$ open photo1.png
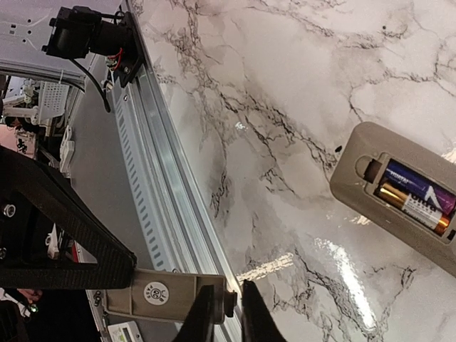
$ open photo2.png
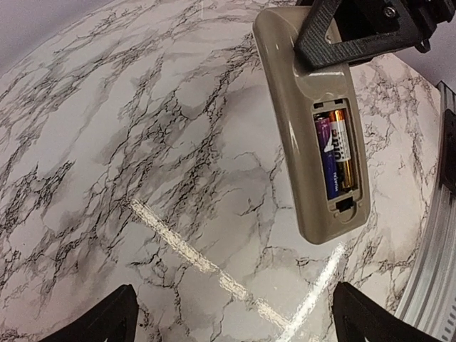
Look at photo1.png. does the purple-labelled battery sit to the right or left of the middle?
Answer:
Right.
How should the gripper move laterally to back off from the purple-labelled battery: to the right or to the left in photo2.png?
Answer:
Left.
